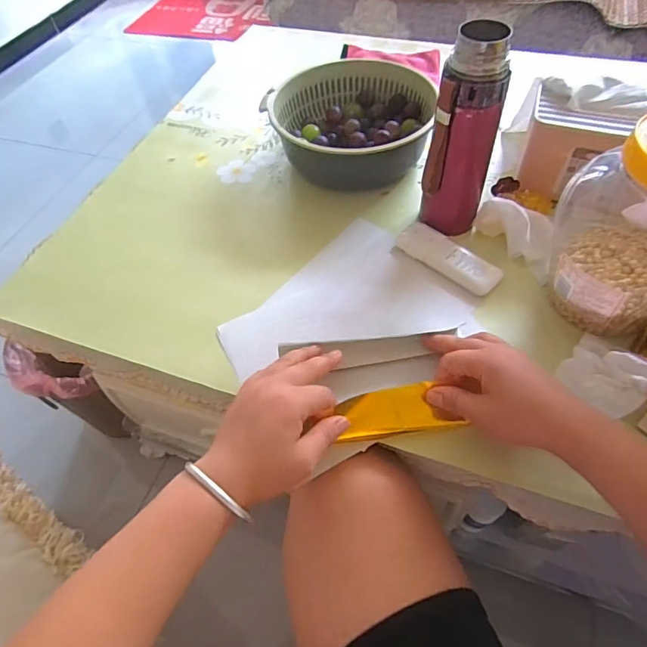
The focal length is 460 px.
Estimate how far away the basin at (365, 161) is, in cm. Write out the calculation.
Edges: (259, 109), (435, 109)
True span ≈ 25.1 cm
Apparent span = 435 - 259 = 176 px
Distance from the camera = focal length * true span / apparent span = 460 * 25.1 / 176 = 65.6 cm
